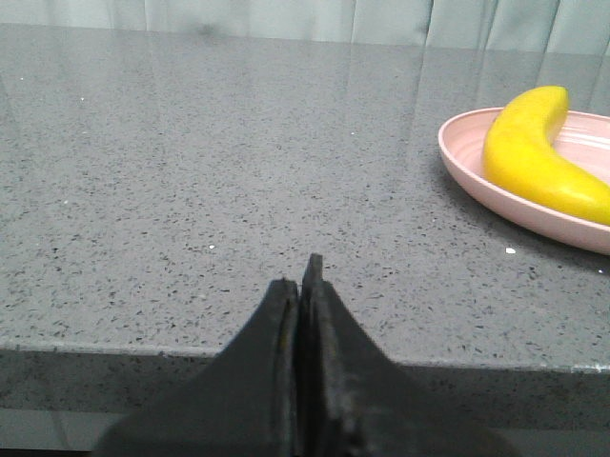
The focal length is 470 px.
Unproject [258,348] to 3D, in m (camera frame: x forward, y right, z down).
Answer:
(0.082, -0.008, 0.025)

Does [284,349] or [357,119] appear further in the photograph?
[357,119]

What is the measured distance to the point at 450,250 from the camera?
9.89 inches

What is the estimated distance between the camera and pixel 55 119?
1.302ft

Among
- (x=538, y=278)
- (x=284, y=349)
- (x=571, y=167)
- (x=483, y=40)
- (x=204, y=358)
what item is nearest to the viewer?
(x=284, y=349)

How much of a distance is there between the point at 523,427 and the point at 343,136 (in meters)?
0.26

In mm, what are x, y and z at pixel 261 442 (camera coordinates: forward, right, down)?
(53, -5, 26)

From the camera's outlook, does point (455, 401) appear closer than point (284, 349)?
No

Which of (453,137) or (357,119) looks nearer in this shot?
(453,137)

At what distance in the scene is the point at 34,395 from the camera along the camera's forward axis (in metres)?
0.19

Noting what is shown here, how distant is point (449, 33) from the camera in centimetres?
73.4

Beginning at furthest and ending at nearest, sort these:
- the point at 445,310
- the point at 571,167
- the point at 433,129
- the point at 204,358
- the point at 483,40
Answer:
1. the point at 483,40
2. the point at 433,129
3. the point at 571,167
4. the point at 445,310
5. the point at 204,358

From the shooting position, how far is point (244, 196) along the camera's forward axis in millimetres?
294

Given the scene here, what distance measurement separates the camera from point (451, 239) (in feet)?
0.86

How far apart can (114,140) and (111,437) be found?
0.34 metres

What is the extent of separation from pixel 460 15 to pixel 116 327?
0.70 meters

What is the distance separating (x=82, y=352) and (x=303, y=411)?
0.12 meters

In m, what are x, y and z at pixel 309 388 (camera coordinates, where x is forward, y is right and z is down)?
(0.092, 0.001, 0.036)

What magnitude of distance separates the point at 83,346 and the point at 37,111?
304mm

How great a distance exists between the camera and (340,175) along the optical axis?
0.33 m

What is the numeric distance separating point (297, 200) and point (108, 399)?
15.1 centimetres

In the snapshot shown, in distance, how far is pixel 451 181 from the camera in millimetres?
326

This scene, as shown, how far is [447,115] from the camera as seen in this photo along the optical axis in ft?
1.49
